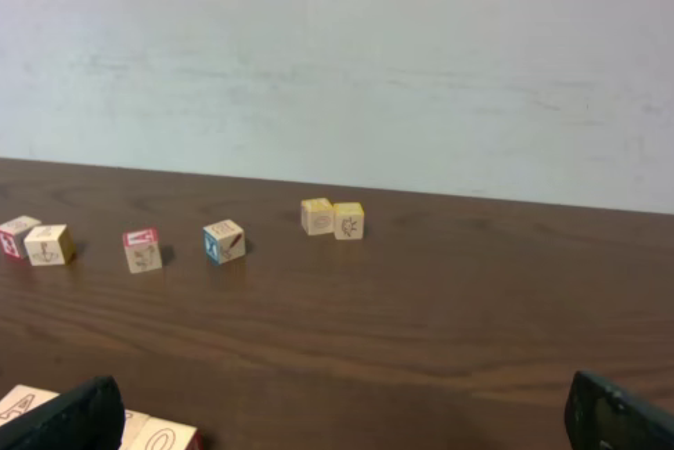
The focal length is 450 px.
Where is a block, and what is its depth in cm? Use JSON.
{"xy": [14, 229], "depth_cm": 42.8}
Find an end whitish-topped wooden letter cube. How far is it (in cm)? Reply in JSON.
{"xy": [140, 241], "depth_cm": 41.5}
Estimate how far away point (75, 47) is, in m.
0.56
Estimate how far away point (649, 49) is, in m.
0.47
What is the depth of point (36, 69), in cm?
59.1
